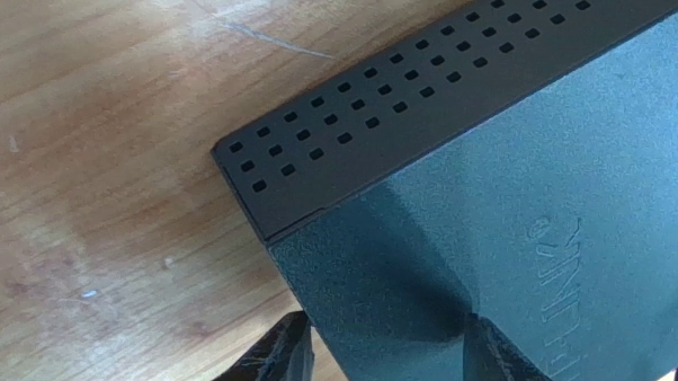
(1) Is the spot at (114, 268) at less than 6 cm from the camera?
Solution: No.
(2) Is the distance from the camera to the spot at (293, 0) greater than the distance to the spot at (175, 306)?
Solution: No.
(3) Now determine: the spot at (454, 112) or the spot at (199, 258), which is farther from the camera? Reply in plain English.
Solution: That's the spot at (199, 258).
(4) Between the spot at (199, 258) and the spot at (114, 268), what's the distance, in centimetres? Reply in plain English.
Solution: The distance is about 1.6 cm.
